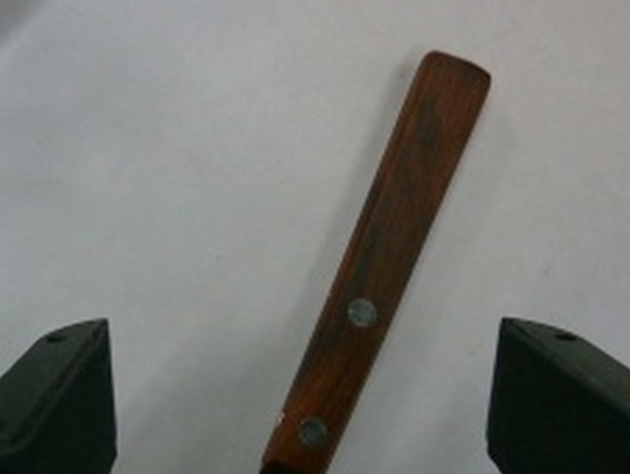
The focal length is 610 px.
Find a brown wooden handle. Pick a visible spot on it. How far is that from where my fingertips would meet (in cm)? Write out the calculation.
Where the fingertips would meet: pixel (307, 355), depth ≈ 11.4 cm
Brown wooden handle: pixel (450, 85), depth ≈ 13.3 cm
Ahead = object depth - fingertip depth = 13.3 - 11.4 = 1.9 cm
Right of the fingertips ≈ 3.3 cm
Down from the fingertips ≈ -5.9 cm
Straight-line distance = sqrt(ahead^2 + right^2 + down^2) = sqrt(1.9^2 + 3.3^2 + (-5.9)^2) = 7.0 cm
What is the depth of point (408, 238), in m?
0.131
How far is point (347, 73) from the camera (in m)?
0.140
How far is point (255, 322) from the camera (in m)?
0.135
